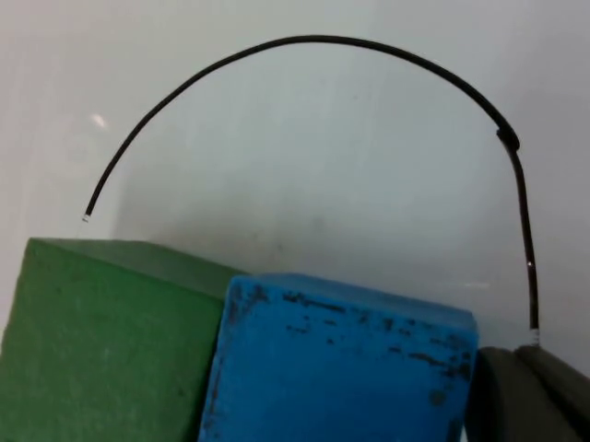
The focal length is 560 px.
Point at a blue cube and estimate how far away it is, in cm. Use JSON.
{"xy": [323, 361], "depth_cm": 10.7}
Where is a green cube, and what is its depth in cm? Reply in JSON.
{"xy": [112, 333], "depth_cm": 12.2}
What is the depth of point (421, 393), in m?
0.10
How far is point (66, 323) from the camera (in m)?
0.12
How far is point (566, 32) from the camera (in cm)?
14.8
